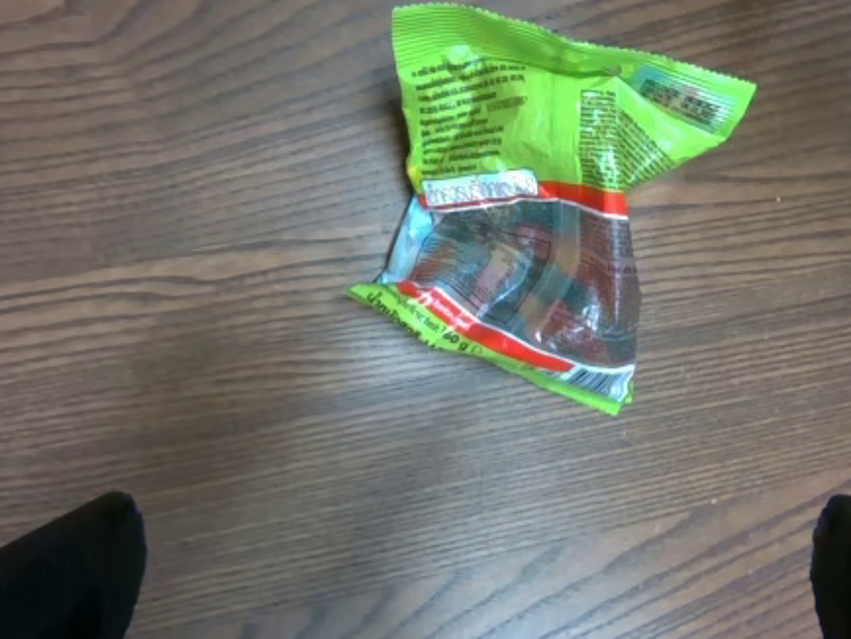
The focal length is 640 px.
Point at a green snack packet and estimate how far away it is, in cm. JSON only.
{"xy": [551, 118], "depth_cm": 24.7}
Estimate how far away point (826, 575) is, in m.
0.08
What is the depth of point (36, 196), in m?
0.27
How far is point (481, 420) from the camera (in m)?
0.30
